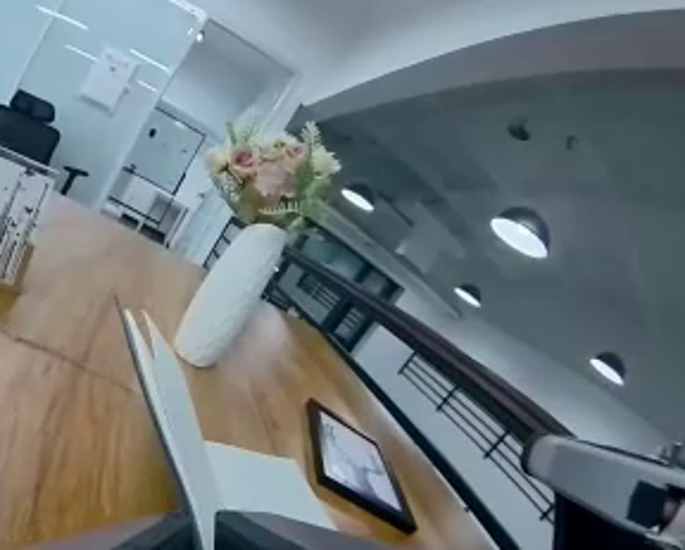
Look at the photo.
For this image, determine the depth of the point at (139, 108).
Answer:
2.70m.
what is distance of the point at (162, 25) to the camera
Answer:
2.65m.
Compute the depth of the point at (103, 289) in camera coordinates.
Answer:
0.44m.
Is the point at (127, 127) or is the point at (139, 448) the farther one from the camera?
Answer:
The point at (127, 127).
